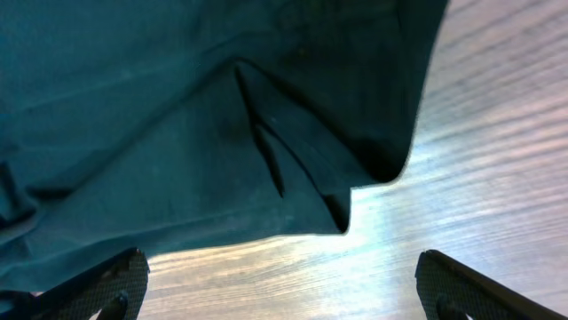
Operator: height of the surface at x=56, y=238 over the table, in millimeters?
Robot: 20 mm
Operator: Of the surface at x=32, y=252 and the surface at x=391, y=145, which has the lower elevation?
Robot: the surface at x=391, y=145
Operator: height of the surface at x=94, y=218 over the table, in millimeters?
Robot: 16 mm
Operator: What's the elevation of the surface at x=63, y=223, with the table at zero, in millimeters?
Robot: 17 mm
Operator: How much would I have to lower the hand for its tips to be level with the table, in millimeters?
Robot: 80 mm
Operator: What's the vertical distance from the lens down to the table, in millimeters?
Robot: 135 mm
